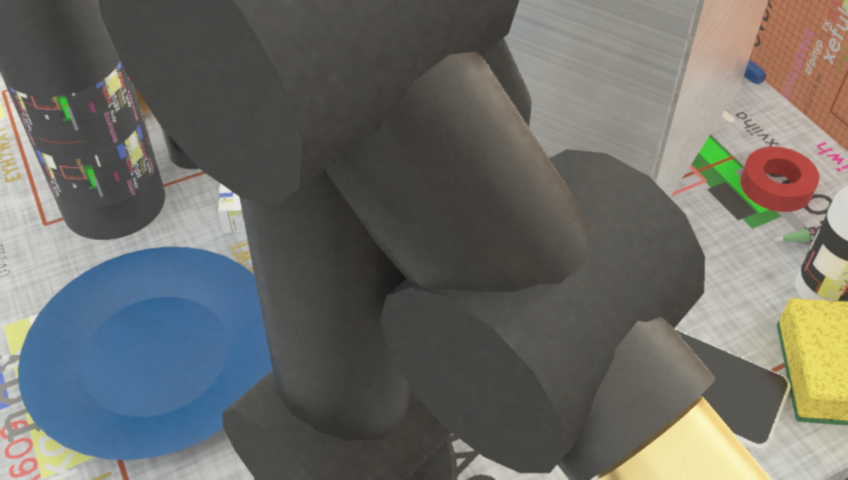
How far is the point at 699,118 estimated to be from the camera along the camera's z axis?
0.772 meters

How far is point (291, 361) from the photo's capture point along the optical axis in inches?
17.68

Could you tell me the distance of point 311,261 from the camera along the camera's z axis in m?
0.380

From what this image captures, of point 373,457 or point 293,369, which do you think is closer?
point 293,369

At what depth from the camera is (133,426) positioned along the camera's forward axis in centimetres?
65.2

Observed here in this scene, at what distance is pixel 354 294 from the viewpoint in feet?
1.309

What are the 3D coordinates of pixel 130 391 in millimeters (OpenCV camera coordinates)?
(-214, 111, 676)

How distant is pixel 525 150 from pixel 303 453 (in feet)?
0.723

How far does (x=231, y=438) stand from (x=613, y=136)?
359 millimetres

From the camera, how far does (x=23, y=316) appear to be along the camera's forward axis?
2.380 ft

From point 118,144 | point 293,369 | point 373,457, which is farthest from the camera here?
point 118,144

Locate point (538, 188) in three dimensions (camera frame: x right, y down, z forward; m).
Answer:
(0.044, -0.020, 0.356)

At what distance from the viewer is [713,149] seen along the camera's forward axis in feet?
2.794

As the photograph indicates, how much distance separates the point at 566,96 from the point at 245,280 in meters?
0.287

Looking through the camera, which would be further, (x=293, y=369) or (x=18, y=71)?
(x=18, y=71)

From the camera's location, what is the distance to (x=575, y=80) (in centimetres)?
68.7

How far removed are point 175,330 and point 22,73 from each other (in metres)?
0.216

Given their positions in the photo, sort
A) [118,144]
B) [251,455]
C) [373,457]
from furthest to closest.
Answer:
[118,144]
[251,455]
[373,457]

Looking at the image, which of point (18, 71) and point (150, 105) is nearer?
point (150, 105)

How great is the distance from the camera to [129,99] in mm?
711

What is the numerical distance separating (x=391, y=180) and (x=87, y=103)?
42.4 cm

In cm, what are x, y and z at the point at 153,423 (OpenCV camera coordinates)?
(-19.1, 13.0, 65.4)

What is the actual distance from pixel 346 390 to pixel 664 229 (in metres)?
0.172
